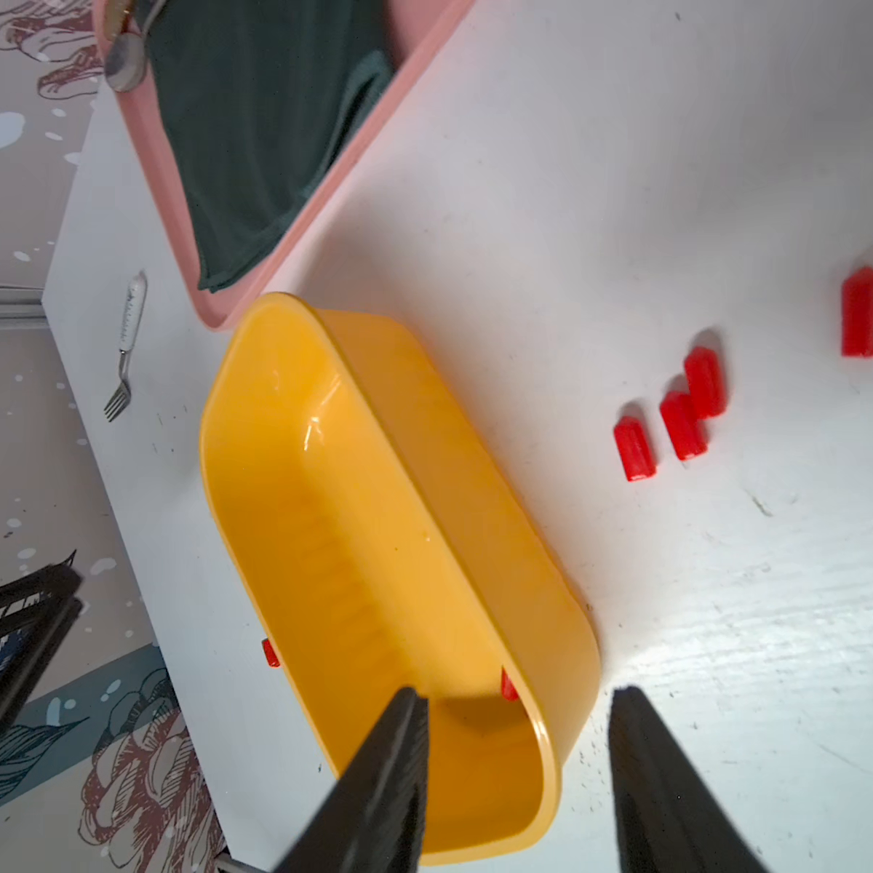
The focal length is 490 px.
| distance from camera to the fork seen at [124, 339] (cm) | 48.6 |
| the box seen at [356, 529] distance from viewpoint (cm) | 30.9 |
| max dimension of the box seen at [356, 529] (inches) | 9.5 |
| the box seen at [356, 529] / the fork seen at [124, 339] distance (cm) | 36.6 |
